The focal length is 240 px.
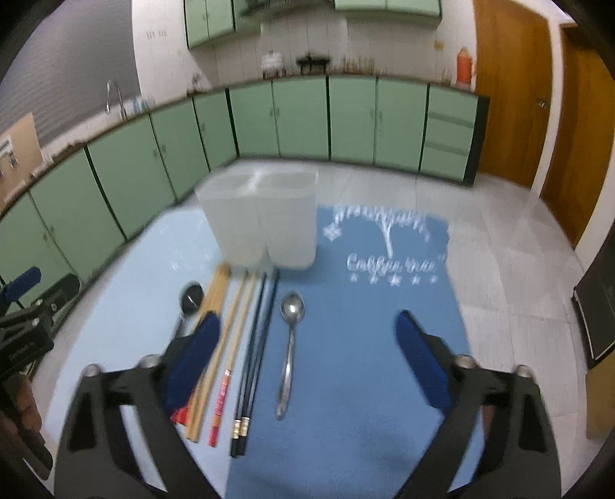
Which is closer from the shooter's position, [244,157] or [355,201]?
[355,201]

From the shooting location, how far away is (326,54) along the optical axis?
1.61 meters

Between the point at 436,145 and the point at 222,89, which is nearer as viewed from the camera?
the point at 436,145

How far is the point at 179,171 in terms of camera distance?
1481 mm

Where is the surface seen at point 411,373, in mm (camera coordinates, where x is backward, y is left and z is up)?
(-206, -107, -128)

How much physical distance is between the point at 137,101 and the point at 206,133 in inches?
30.79

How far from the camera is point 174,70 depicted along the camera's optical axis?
149.9cm

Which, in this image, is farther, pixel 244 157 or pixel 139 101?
pixel 244 157

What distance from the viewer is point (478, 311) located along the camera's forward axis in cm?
77.8

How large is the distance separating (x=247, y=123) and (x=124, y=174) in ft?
3.92

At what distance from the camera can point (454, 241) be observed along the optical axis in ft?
3.61

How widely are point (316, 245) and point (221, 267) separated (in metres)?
0.15

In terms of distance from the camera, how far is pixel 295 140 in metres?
1.84

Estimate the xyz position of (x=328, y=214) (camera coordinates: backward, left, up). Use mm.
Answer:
(-419, -35, 66)

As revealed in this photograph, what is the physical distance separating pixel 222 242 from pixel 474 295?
3.338 feet

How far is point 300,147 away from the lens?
187.0 cm

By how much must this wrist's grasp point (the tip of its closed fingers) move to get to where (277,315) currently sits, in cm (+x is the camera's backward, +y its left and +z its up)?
(-14.4, 3.8, -4.0)

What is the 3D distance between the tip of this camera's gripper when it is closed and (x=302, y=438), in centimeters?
14.1

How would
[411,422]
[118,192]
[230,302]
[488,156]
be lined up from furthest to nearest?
[488,156] > [118,192] > [230,302] > [411,422]

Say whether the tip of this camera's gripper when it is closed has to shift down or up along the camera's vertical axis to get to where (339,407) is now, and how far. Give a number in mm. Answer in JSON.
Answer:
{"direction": "down", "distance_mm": 113}

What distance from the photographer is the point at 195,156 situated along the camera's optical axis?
1.60m

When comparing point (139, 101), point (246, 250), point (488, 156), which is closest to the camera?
point (246, 250)

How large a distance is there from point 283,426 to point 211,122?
2086 mm

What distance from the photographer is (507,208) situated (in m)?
1.32

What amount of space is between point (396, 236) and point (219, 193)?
0.27 metres

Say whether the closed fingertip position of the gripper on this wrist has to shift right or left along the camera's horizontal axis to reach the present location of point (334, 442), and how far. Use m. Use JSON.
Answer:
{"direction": "right", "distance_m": 0.022}

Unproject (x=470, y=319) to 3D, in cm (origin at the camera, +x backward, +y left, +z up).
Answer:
(-75.7, -65.1, -27.7)
